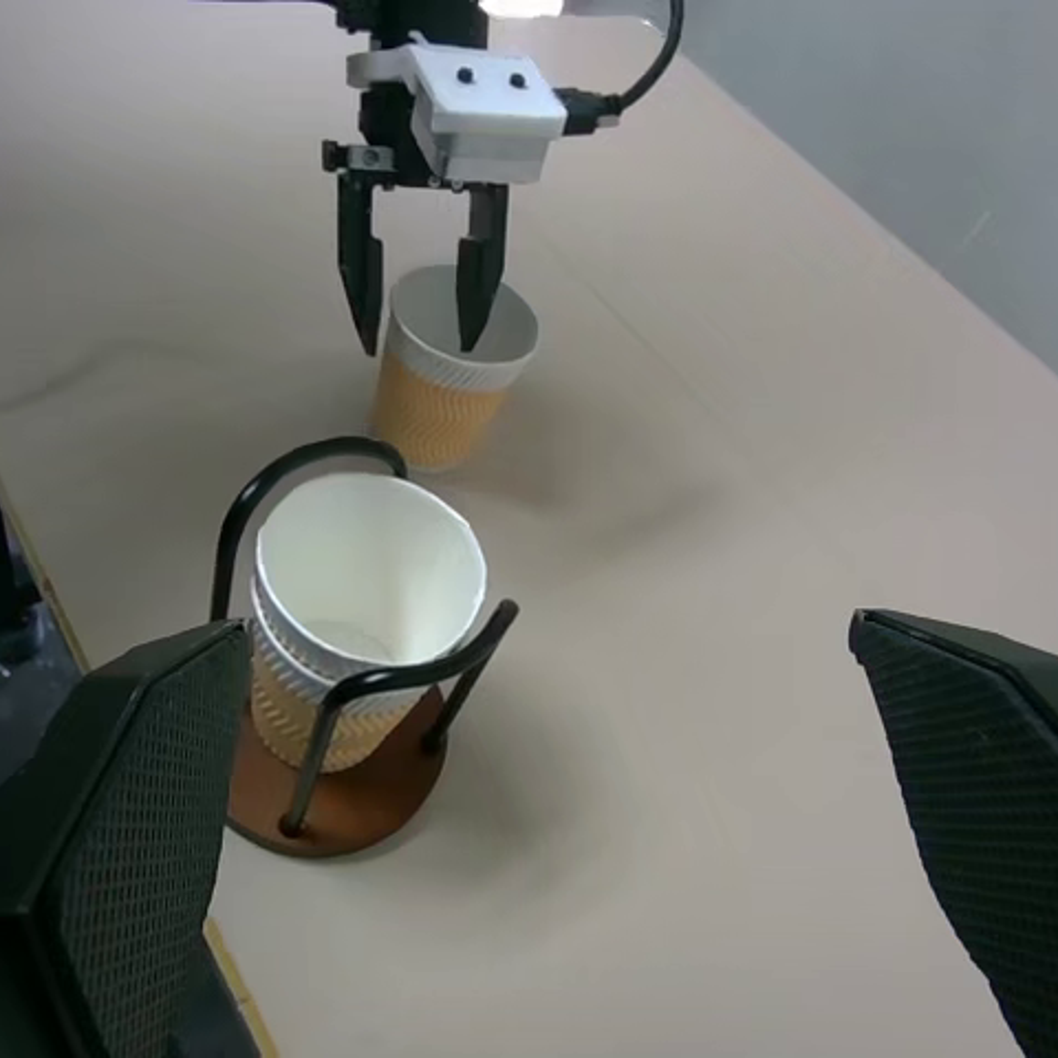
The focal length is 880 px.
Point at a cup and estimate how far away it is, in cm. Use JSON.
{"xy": [441, 395], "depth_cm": 39.8}
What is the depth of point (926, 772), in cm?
8.9
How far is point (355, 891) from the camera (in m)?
0.319
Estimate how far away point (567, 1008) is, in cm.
31.6
